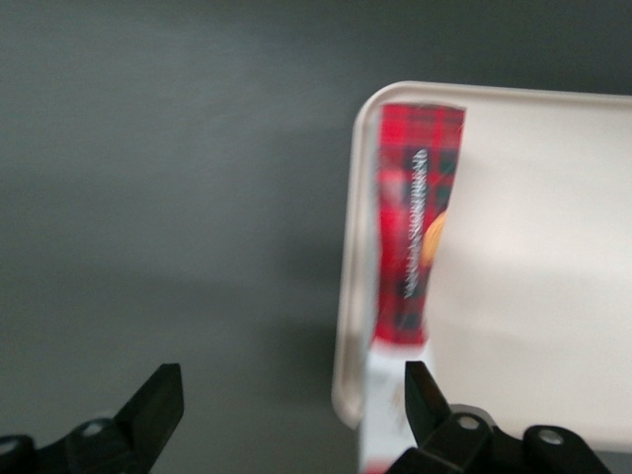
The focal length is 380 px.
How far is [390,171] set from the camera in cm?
20.6

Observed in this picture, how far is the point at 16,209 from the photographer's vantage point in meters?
0.298

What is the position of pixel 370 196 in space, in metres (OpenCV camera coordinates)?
(0.040, -0.035, 0.292)

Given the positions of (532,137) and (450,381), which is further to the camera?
(450,381)

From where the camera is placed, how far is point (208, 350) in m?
0.314

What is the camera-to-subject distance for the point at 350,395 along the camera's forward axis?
31.6cm

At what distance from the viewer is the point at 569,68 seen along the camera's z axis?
276mm

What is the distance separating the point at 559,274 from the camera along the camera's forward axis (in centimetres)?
29.7

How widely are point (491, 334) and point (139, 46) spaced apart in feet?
1.136

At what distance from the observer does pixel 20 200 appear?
0.297m

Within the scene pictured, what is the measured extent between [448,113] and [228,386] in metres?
0.265

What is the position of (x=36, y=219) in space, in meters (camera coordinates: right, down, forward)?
(-0.222, -0.018, 0.299)

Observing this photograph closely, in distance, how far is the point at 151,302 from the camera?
0.309 metres

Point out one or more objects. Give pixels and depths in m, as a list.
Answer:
- tray (533, 247): 0.295 m
- cookie box (415, 247): 0.209 m

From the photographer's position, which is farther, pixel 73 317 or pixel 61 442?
pixel 73 317

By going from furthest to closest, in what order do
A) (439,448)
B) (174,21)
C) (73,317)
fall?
(73,317), (174,21), (439,448)

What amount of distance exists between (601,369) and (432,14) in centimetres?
30.7

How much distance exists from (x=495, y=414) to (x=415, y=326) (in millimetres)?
163
